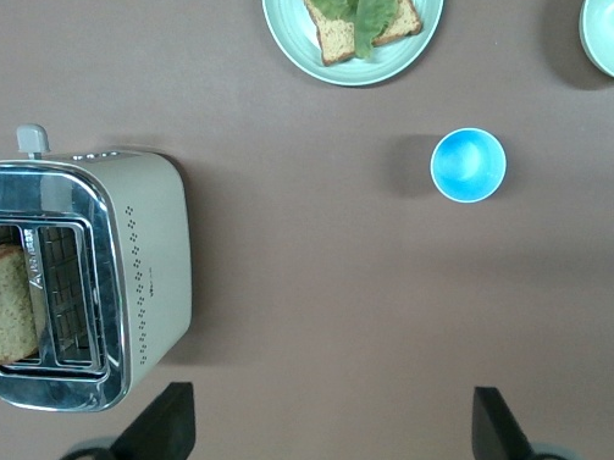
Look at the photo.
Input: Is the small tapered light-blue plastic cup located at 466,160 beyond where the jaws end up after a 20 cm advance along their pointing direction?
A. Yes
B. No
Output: A.
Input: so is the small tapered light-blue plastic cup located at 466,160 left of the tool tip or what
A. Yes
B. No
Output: B.
